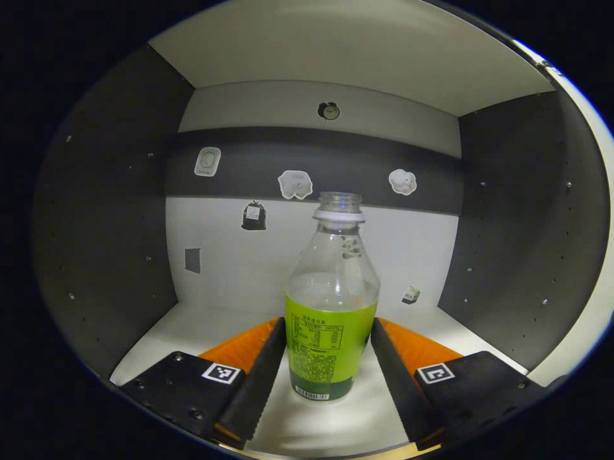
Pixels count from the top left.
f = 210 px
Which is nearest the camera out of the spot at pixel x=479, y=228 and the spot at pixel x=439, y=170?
The nearer one is the spot at pixel x=479, y=228.
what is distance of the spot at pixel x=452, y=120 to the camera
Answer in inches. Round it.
10 in from the camera.
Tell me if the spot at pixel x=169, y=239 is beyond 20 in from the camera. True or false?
false
